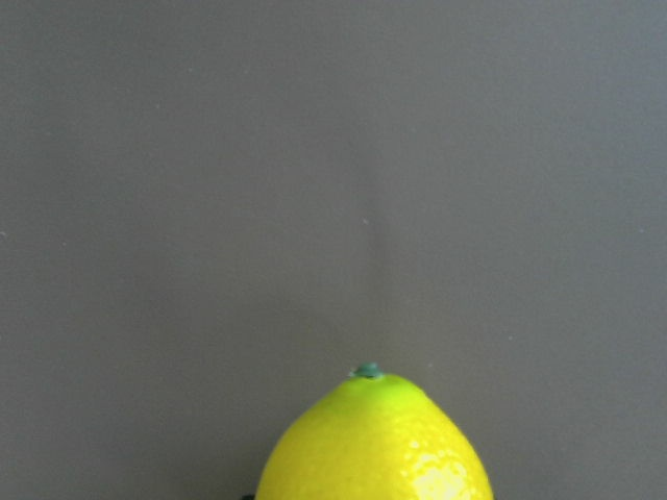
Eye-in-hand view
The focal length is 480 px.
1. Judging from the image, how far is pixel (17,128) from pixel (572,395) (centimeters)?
20.8 cm
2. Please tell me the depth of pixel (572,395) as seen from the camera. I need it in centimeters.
16.6 cm
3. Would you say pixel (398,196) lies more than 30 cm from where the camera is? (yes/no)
no
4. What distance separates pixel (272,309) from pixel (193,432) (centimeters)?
5.0 cm
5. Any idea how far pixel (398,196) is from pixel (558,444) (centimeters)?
10.1 cm
